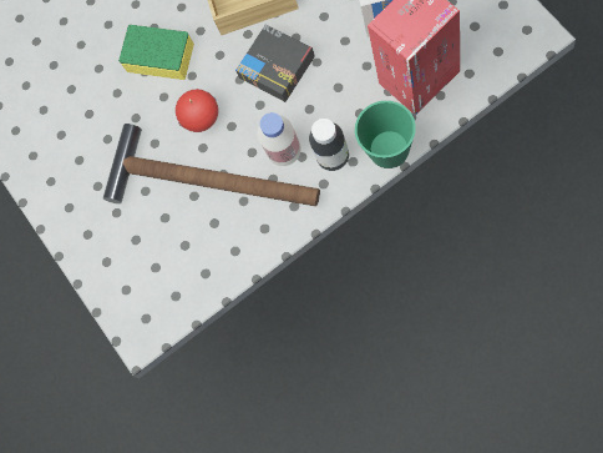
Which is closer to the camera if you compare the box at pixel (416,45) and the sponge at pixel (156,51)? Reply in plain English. Should be the box.
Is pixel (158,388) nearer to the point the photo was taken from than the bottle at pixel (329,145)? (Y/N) N
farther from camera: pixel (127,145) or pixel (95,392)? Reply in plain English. Pixel (95,392), I'd say.
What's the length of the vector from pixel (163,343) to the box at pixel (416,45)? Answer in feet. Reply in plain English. I'd say 1.7 feet.
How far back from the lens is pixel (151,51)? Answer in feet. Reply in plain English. Its depth is about 4.8 feet.
